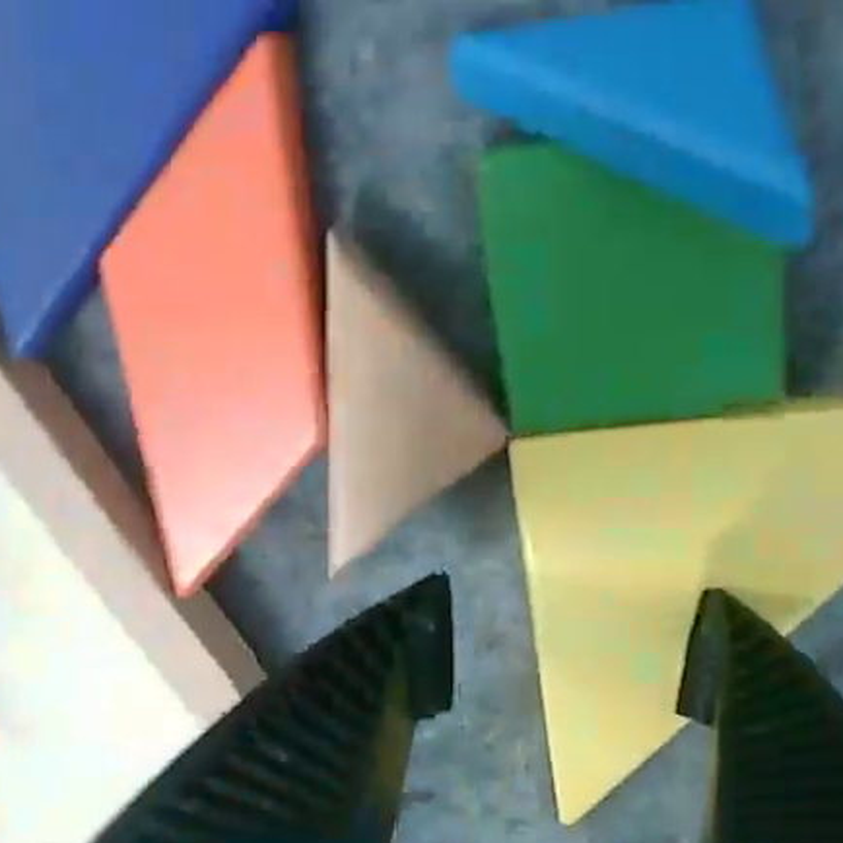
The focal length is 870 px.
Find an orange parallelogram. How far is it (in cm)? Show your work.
Pixel: (208, 272)
Edge pixels: (115, 327), (320, 301)
Apparent size = √((320 - 115)² + (327 - 301)²) = 207 px
Real size ≈ 2.7 cm
Distance = focal length · real size / apparent size = 870 · 2.7 / 207 = 11.3 cm
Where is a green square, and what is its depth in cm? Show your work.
Pixel: (636, 309)
Edge pixels: (492, 293), (782, 262)
Apparent size = √((782 - 492)² + (293 - 262)²) = 292 px
Real size ≈ 3.4 cm
Distance = focal length · real size / apparent size = 870 · 3.4 / 292 = 10.1 cm
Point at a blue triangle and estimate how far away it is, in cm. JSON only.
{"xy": [657, 88], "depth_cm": 9.0}
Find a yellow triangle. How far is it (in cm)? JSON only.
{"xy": [770, 504], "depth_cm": 11.3}
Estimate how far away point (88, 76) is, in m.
0.098
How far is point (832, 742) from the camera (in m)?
0.093
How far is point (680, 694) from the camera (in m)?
0.119
